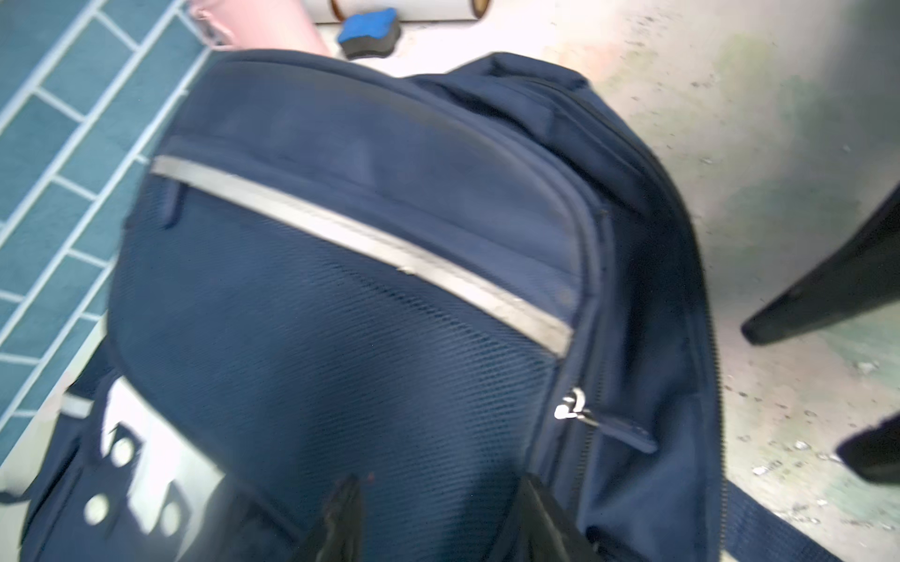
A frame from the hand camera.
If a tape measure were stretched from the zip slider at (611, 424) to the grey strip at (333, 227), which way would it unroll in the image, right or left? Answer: left
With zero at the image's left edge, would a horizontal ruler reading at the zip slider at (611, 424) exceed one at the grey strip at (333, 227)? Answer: yes
